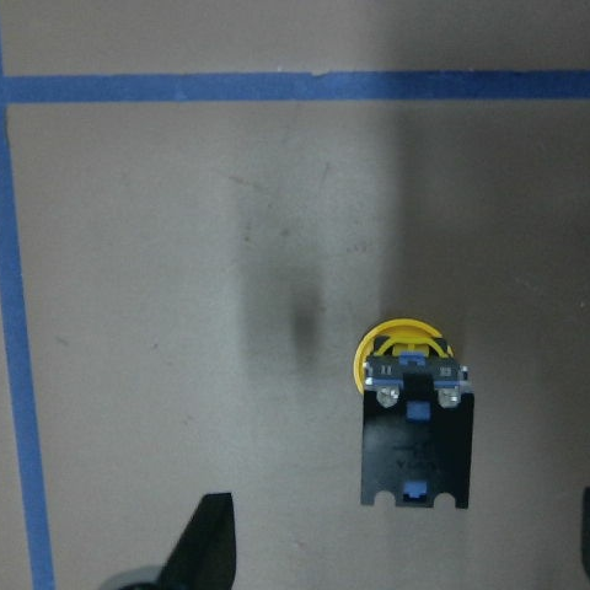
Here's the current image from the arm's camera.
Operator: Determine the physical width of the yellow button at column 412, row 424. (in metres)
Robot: 0.029m
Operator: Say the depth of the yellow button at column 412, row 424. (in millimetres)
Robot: 151mm
